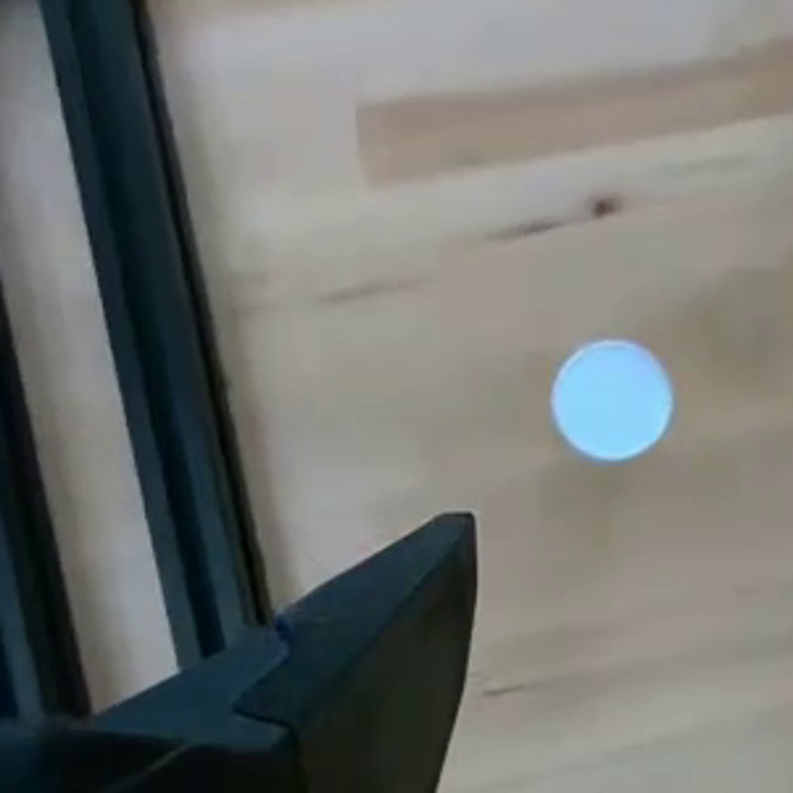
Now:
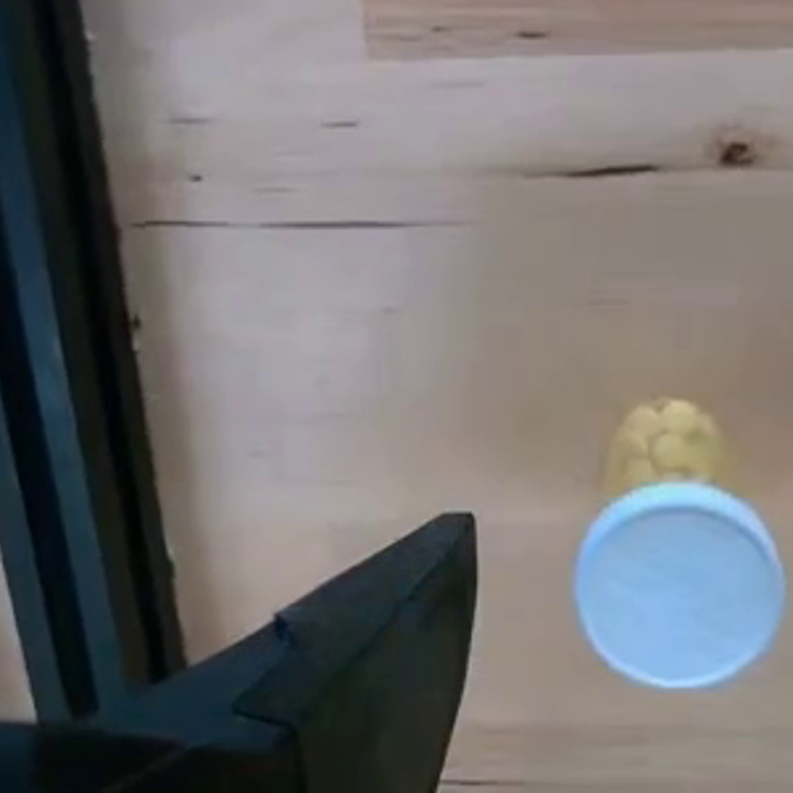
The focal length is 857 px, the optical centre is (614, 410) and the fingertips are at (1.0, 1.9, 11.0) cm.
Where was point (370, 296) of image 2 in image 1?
[384, 333]
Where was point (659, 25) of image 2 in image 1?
[545, 142]
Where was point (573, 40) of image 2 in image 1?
[496, 159]
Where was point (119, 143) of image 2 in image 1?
[213, 268]
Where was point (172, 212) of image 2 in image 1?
[248, 303]
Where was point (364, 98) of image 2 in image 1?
[368, 213]
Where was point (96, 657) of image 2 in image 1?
[217, 613]
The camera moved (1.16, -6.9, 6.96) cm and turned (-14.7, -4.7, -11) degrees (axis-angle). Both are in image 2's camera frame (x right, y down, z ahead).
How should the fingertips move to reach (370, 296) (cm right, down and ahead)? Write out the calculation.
In image 1: (384, 333)
Lens distortion: small
With the camera's turn undone = (384, 333) rotated by (14.7, 4.7, 11) degrees = (487, 67)
Shift in y = 67 - 296 = -229 px
Pixels from centre = 67 - 410 = -343 px
Depth = (focal length × move down - pixels from centre × move ahead) / shift = (857 × (-6.9) - (-343) × 6.96) / (-229) = (-5913.3 - (-2387.28)) / (-229) = -3526.02 / (-229) = 15.4 cm
Right of the camera = (x - centre x) × depth / focal length = (370 - 614) × 15.4 / 857 = -4.4 cm
Down from the camera = (y - centre y) × depth / focal length = (296 - 410) × 15.4 / 857 = -2.0 cm
From the fingertips = (right, down, depth) - fingertips = (-4.4, -2.0, 15.4) - (1.0, 1.9, 11.0) = (-5.4, -3.9, 4.4) cm
Between the fingers? no
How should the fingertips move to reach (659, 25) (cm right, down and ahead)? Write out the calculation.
In image 1: (545, 142)
Lens distortion: small
With the camera's turn undone = (545, 142) rotated by (14.7, 4.7, 11) degrees = (693, -128)
Shift in y = -128 - 25 = -153 px
Pixels from centre = -128 - 410 = -538 px
Depth = (focal length × move down - pixels from centre × move ahead) / shift = (857 × (-6.9) - (-538) × 6.96) / (-153) = (-5913.3 - (-3744.48)) / (-153) = -2168.82 / (-153) = 14.2 cm
Right of the camera = (x - centre x) × depth / focal length = (659 - 614) × 14.2 / 857 = 0.7 cm
Down from the camera = (y - centre y) × depth / focal length = (25 - 410) × 14.2 / 857 = -6.4 cm
From the fingertips = (right, down, depth) - fingertips = (0.7, -6.4, 14.2) - (1.0, 1.9, 11.0) = (-0.3, -8.3, 3.2) cm
Between the fingers? no
